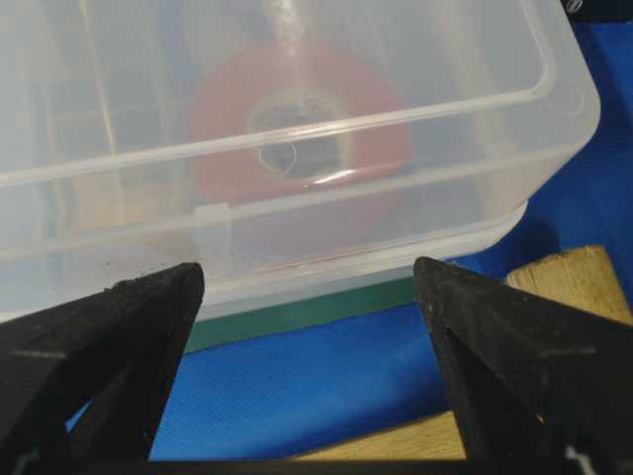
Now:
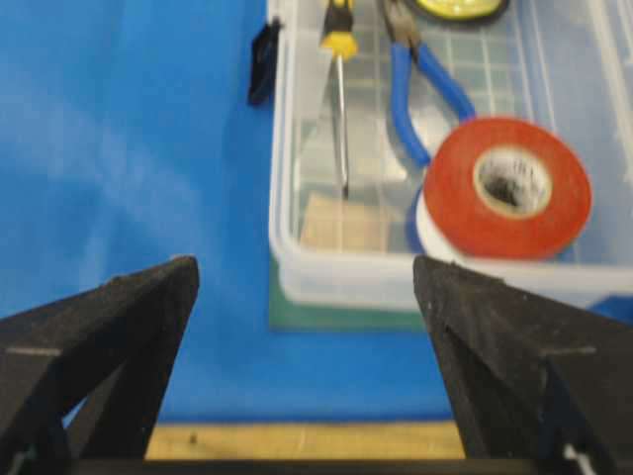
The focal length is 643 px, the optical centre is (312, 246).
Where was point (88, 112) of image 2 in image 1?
out of view
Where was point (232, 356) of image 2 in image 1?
hidden
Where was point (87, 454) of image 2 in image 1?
on the gripper
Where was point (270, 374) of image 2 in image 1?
hidden
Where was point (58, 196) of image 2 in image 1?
out of view
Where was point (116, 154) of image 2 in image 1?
out of view
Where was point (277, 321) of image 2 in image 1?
hidden
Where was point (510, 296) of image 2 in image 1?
on the gripper
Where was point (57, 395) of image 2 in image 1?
on the gripper
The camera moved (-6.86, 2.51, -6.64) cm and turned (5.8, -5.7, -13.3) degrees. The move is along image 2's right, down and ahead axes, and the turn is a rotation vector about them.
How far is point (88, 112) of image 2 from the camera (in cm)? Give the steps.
Same point in image 1: out of view, so can't triangulate
Estimated depth: about 39.2 cm
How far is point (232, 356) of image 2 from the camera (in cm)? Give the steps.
Same point in image 1: hidden, so can't triangulate
Estimated depth: about 33.3 cm
